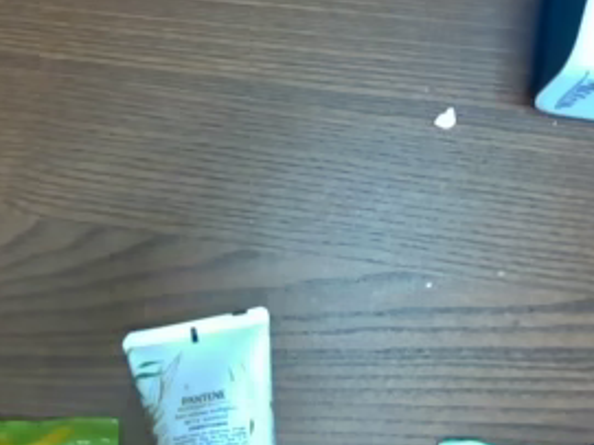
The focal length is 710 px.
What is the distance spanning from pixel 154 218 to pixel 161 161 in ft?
0.103

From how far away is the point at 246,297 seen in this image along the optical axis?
38.2cm

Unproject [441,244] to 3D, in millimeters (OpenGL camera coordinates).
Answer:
(74, -12, -395)

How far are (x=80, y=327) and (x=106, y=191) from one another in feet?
0.247

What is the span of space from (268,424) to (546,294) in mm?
162

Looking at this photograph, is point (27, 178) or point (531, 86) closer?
point (27, 178)

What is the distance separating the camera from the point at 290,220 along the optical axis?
0.388 metres

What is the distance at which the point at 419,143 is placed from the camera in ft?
1.309

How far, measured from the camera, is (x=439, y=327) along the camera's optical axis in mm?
390

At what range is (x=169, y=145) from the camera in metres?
0.386

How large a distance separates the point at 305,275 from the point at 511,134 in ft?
0.439

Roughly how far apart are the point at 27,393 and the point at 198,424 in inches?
3.91

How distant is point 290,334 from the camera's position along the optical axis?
38.2cm

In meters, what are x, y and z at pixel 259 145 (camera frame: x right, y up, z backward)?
(-0.022, 0.042, -0.391)

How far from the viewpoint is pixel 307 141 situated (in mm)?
393

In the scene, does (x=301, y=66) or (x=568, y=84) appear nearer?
(x=568, y=84)

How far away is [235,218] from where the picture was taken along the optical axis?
15.17 inches

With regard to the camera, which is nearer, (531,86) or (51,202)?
(51,202)

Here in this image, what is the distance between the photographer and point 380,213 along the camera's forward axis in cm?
39.3

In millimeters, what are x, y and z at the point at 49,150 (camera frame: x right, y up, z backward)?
(-137, 40, -379)

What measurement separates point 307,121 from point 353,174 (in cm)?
3.8
